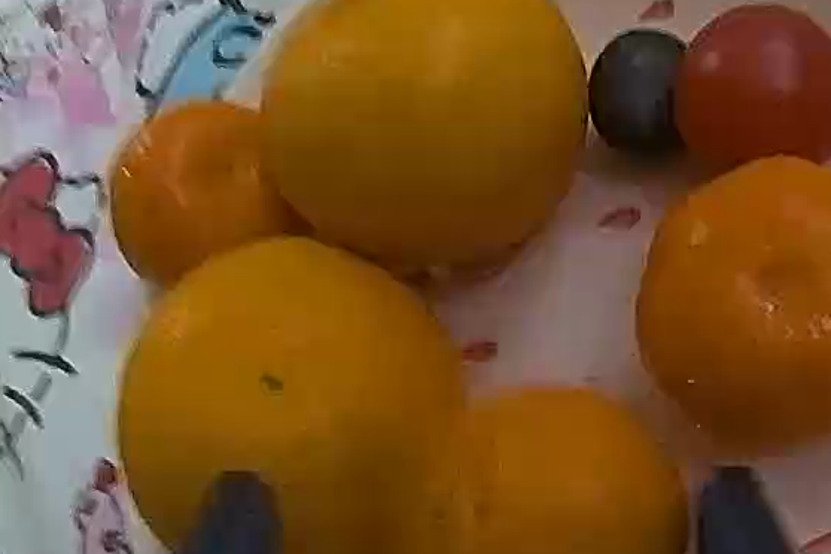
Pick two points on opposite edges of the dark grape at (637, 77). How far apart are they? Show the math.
True size: about 2.5 cm
Edges: (635, 159), (639, 28)
Apparent size = sqrt((639 - 635)^2 + (159 - 28)^2) = 131 px
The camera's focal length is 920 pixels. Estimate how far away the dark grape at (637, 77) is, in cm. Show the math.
Depth = focal length * true size / apparent size = 920 * 2.5 / 131 = 17.6 cm
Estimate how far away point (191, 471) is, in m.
0.144
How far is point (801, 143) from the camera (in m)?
0.143
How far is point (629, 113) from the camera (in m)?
0.166
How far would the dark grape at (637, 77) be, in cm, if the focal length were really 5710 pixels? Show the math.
Depth = focal length * true size / apparent size = 5710 * 2.5 / 131 = 109.0 cm
